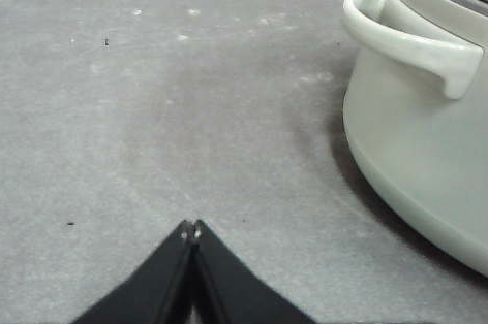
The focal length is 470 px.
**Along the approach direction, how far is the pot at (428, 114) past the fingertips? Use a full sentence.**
The fingertips would draw level with the pot after a forward move of 95 mm.

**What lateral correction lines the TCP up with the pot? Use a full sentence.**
The off-center distance of the pot from the gripper centerline is 110 mm right.

